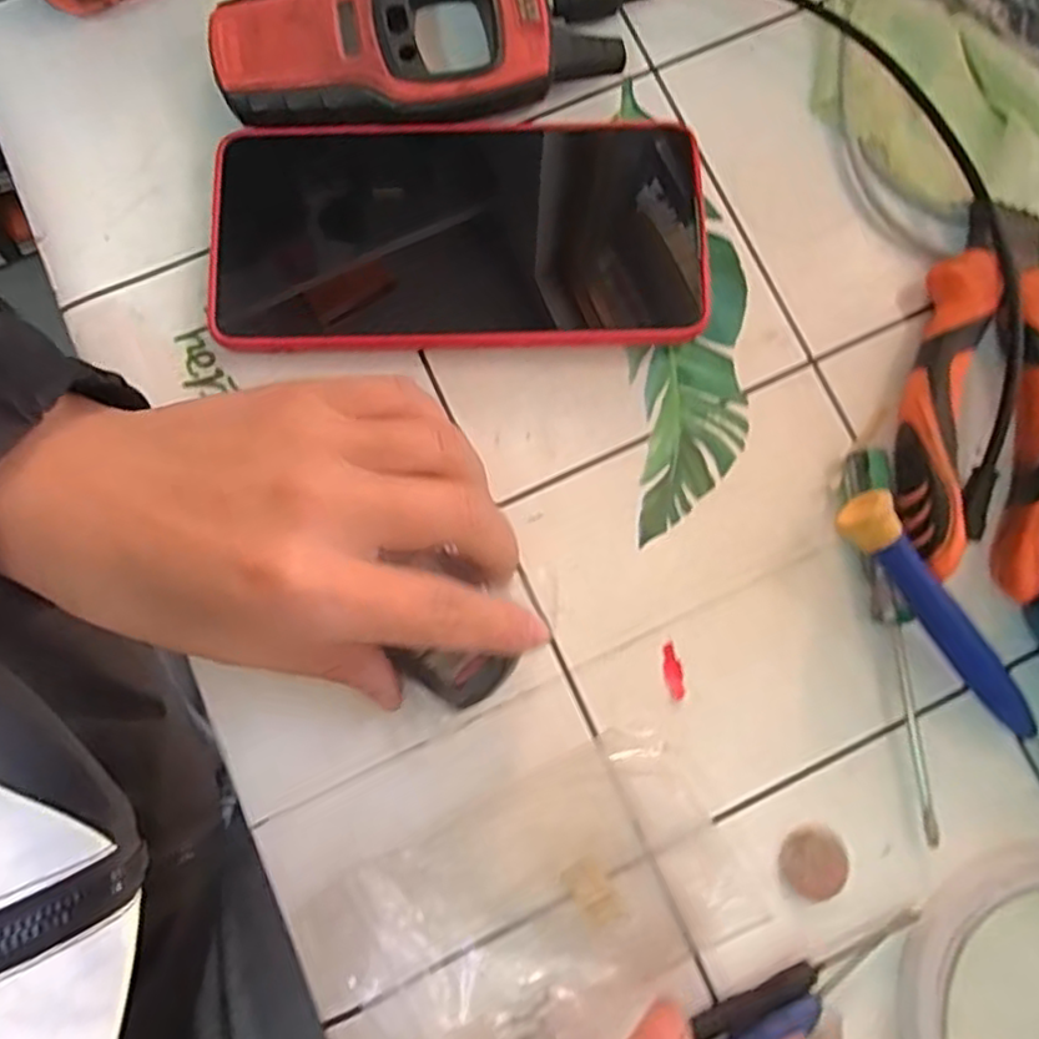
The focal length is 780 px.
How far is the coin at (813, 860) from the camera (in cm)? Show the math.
Edges: (814, 824), (815, 904)
Physical size ~ 2.4 cm
Size in pixels = sqrt((815 - 814)**2 + (904 - 824)**2) = 80 px
Depth = focal length * physical size / size in pixels = 780 * 2.4 / 80 = 23.4 cm
